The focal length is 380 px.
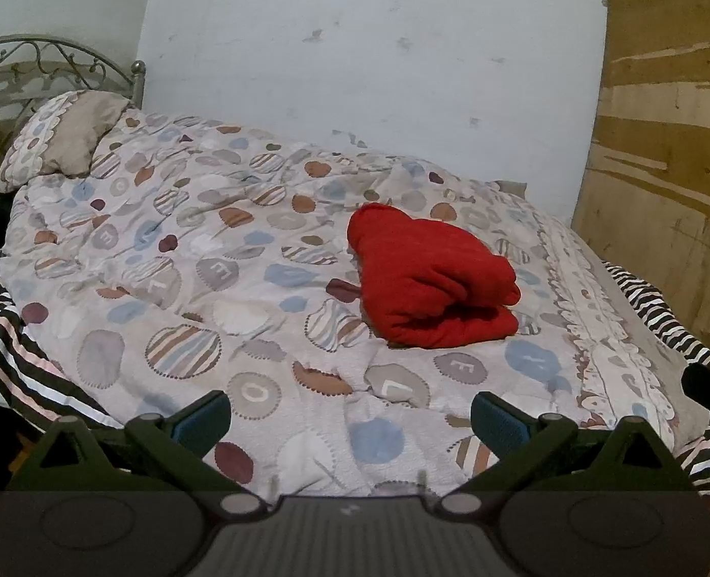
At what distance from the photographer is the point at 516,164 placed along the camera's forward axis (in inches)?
61.38

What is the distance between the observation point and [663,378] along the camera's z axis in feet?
1.17

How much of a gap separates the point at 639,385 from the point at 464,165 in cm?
144.7

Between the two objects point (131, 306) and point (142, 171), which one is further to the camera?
point (142, 171)

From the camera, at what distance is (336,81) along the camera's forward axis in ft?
4.95

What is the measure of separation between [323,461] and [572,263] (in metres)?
0.70

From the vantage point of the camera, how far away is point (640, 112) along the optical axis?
1.03m

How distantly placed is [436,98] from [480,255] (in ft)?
4.57

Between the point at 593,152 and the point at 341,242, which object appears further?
the point at 593,152

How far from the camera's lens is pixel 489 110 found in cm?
148.4

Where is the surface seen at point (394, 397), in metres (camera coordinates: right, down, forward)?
(0.035, 0.097, 0.327)

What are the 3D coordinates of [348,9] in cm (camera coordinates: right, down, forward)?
(-2.8, -127.0, 136.4)

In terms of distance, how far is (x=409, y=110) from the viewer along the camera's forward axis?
1.53 meters

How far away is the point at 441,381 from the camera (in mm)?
351

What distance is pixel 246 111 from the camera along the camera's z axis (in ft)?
5.23

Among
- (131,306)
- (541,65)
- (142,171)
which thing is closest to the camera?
(131,306)

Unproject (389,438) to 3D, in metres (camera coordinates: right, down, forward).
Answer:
(0.027, 0.117, 0.278)

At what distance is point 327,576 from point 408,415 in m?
0.28

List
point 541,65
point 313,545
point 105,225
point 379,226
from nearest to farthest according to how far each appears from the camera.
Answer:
point 313,545
point 379,226
point 105,225
point 541,65

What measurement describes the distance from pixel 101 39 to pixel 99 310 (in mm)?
1663

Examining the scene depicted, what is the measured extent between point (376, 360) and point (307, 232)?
0.33 meters

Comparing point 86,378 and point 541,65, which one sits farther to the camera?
point 541,65

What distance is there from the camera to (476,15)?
4.297 ft
